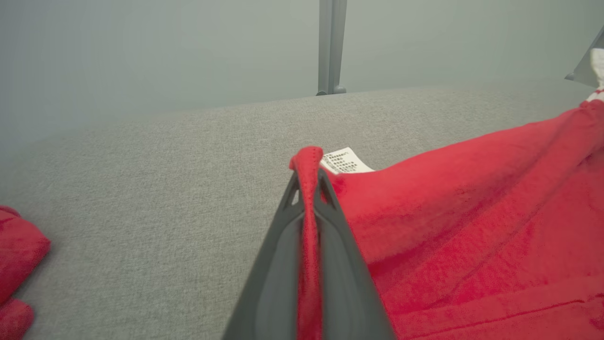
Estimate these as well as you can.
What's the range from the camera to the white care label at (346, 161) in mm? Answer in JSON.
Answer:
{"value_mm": 226}
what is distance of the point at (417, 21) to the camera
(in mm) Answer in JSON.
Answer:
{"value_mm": 610}
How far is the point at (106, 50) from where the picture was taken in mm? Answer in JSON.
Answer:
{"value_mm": 477}
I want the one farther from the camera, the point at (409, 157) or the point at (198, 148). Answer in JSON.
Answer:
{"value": "point at (198, 148)"}
